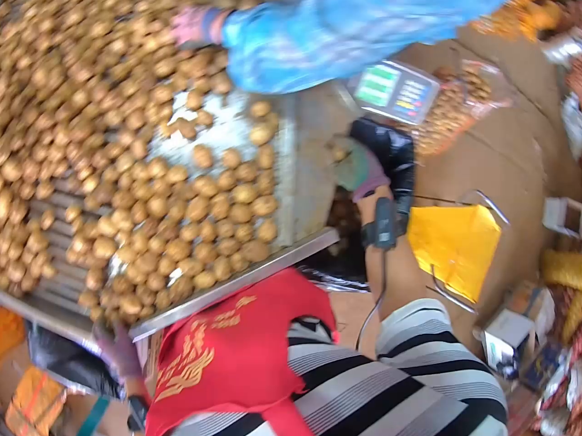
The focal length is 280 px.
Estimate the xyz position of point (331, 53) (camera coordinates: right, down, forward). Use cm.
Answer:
(4.9, -19.9, 29.4)

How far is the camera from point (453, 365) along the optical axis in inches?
7.33

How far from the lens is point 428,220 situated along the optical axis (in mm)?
1006

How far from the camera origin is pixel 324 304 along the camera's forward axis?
497mm

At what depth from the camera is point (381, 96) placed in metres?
0.634

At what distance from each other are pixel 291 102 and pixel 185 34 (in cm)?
25.7

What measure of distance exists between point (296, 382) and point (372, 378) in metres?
0.064

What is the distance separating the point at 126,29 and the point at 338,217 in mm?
812

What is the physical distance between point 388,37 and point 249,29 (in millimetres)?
197

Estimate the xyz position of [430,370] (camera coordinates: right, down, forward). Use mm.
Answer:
(118, 127, 189)

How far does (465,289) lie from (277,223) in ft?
2.362

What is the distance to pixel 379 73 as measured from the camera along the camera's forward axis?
0.583 metres

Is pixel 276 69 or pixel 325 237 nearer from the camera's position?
pixel 276 69

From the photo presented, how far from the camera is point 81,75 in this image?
0.400 m

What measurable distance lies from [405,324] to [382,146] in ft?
1.944

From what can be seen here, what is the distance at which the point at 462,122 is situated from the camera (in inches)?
35.89

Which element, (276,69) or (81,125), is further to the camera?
(81,125)

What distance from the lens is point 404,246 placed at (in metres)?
0.397

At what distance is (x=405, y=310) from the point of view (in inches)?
11.72

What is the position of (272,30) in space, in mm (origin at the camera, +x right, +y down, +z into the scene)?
(-23, -249, 310)
